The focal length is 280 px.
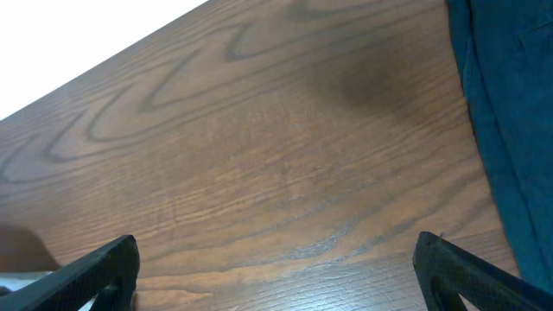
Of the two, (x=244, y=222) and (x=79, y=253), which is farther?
(x=79, y=253)

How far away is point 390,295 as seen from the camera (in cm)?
23.3

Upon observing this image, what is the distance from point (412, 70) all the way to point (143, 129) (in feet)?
1.051

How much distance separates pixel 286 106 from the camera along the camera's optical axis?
0.298m

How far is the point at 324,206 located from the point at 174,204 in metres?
0.175

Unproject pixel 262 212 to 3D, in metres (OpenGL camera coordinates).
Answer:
(-0.012, -0.059, -0.287)

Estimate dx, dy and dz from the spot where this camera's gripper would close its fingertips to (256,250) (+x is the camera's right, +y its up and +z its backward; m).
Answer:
(-0.018, -0.062, -0.187)

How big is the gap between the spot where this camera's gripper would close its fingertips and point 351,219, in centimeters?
17.6

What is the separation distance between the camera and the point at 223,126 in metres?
0.322

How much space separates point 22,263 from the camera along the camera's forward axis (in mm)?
404

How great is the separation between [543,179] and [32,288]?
29.3 cm

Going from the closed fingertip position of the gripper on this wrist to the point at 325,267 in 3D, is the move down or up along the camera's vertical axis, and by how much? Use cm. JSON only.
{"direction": "down", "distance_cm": 6.8}

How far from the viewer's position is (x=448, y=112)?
0.793 ft

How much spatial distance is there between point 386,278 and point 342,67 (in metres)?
0.200

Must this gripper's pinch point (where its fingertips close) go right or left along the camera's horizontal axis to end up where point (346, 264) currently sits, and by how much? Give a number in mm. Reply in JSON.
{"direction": "right", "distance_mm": 65}

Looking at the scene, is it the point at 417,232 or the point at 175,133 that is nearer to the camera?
the point at 417,232

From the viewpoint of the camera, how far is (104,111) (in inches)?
15.63

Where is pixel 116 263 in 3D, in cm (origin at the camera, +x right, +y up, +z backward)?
(-4.9, -3.3, -8.6)

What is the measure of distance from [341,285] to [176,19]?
37.6 cm

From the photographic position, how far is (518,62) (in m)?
0.225

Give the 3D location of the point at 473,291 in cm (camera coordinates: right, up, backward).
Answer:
(4.7, -3.2, -6.5)

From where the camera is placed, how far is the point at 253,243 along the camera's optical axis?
28.4 cm

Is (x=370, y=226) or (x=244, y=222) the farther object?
(x=244, y=222)

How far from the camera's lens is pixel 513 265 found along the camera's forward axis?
0.680 ft

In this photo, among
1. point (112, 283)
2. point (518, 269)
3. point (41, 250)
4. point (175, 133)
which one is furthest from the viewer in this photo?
point (41, 250)

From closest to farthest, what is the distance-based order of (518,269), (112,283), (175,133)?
(112,283) → (518,269) → (175,133)

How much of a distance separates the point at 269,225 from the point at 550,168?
0.231 meters
